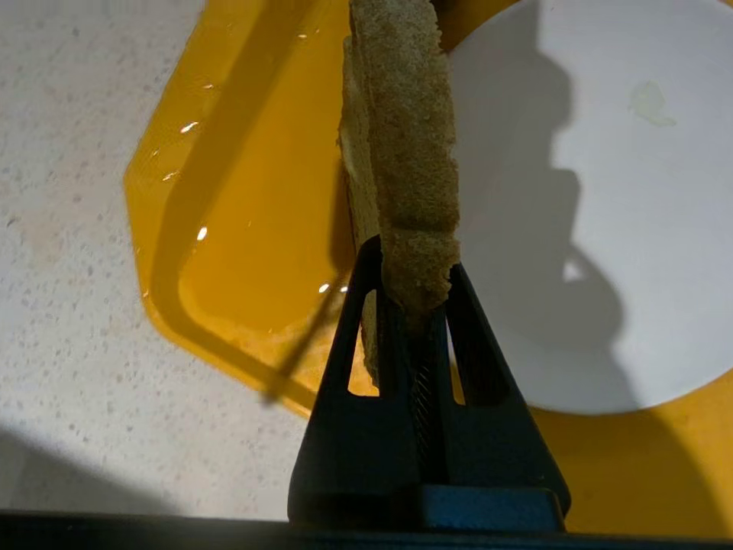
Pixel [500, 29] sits 217 mm from the camera.
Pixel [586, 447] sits 269 mm from the camera.
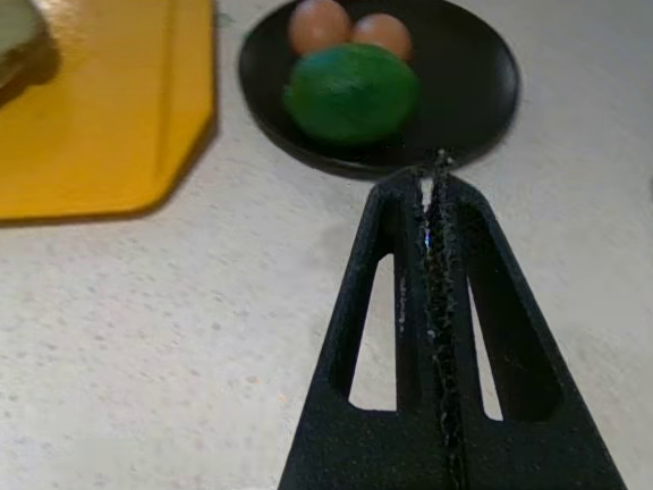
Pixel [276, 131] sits 489 mm from the camera.
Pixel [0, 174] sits 475 mm from the camera.
